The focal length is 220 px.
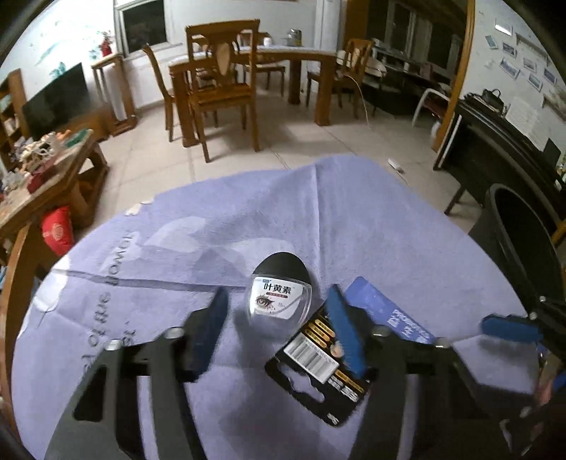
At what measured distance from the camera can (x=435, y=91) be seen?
1.83 metres

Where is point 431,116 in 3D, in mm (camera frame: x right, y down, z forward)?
(2592, -2043, 2579)

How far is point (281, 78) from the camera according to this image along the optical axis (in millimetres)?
2657

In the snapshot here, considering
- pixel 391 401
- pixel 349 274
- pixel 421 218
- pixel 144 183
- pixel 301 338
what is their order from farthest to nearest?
1. pixel 144 183
2. pixel 421 218
3. pixel 349 274
4. pixel 301 338
5. pixel 391 401

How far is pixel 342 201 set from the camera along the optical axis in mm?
190

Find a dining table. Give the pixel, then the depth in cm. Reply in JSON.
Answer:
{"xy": [296, 56], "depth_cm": 136.4}

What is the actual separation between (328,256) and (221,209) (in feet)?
0.31

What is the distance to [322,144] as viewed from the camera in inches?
68.57

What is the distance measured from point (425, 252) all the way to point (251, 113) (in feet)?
5.24

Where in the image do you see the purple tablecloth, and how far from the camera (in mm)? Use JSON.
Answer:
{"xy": [354, 226], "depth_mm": 173}

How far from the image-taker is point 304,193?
19.2 centimetres

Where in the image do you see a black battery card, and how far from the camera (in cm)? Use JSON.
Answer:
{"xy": [318, 368], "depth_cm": 11.0}

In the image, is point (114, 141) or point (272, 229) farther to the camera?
point (114, 141)

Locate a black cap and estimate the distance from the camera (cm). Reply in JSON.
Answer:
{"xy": [283, 266], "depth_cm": 13.5}

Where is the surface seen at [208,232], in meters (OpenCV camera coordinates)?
(-0.054, -0.004, 0.163)

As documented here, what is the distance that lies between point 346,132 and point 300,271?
223.4cm

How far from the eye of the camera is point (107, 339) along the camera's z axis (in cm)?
10.7

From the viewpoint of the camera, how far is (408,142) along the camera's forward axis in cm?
200.2

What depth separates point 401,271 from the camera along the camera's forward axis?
0.481ft

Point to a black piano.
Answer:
(503, 141)

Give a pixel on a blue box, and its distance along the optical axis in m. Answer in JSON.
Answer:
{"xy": [399, 319], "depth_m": 0.125}

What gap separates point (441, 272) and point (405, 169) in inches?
74.73

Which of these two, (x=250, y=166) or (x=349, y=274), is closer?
(x=349, y=274)
